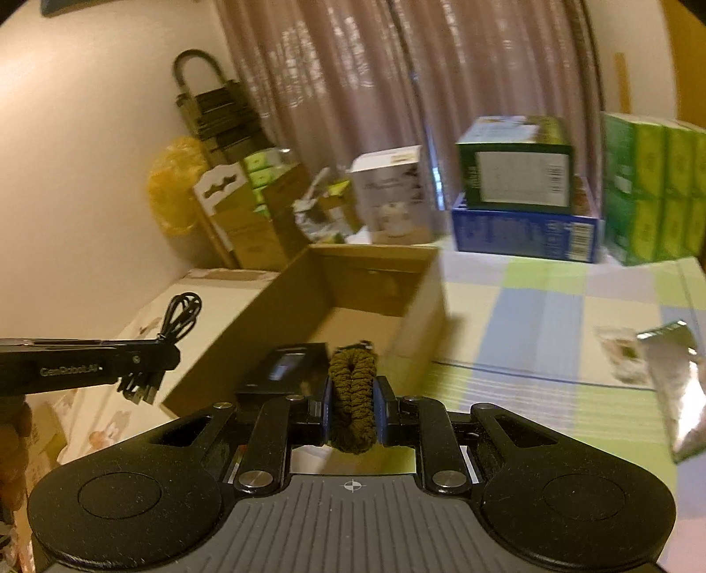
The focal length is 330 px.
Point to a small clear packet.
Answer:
[622,353]

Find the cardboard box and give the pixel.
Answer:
(424, 318)

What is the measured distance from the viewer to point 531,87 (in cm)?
102.1

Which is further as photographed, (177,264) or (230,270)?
(177,264)

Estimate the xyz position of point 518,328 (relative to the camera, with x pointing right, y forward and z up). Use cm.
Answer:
(24.0, 43.6, -3.4)

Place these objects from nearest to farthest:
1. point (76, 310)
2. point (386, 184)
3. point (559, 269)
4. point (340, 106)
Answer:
point (559, 269) < point (386, 184) < point (76, 310) < point (340, 106)

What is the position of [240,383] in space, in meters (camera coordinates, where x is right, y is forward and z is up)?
(-0.136, 0.377, -0.095)

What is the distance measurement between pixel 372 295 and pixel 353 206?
2.668 ft

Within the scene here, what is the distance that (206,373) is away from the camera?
0.368 metres

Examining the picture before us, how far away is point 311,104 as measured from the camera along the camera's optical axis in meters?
1.561

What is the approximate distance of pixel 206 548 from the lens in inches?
1.45

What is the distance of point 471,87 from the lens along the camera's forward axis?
1.163 m

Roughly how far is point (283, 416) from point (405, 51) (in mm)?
1601

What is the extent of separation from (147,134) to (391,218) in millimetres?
1481

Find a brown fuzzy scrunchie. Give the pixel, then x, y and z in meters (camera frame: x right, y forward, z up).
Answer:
[353,392], at (0.000, 0.125, -0.034)

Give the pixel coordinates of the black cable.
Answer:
(181,315)

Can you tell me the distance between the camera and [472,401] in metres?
0.372

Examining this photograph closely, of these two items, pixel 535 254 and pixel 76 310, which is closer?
pixel 535 254

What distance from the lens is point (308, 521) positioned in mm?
46

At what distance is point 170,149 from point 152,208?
1.014 ft

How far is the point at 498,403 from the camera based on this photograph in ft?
1.173

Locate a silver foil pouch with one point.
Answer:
(675, 384)

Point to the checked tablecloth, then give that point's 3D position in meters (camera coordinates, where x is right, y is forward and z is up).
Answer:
(543, 318), at (0.284, 0.434, -0.019)
